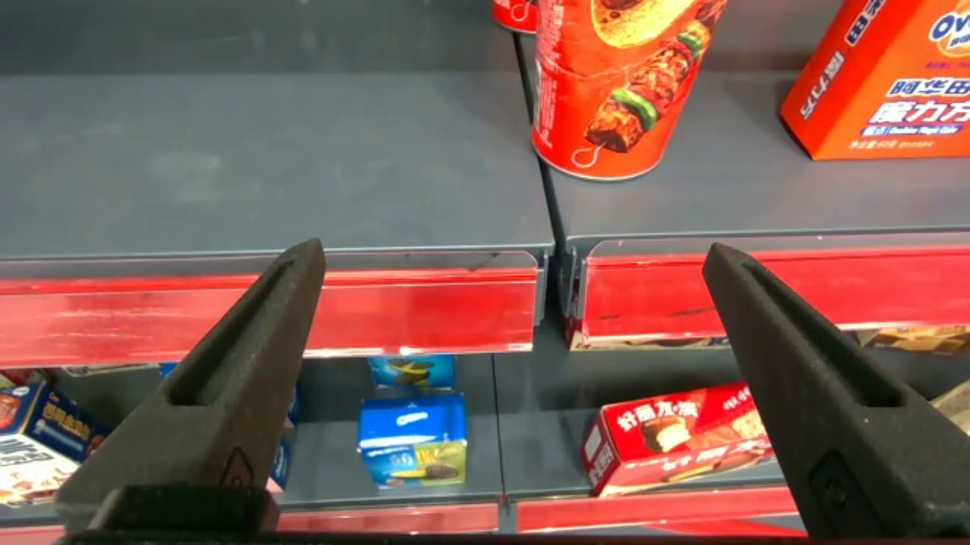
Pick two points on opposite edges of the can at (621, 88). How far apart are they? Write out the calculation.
Physical size ≈ 6.4 cm
Edges: (536, 84), (689, 92)
Size in the image = sqrt((689 - 536)^2 + (92 - 84)^2) = 153 px
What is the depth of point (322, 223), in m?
0.213
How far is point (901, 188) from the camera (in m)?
0.226
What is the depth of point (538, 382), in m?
0.574
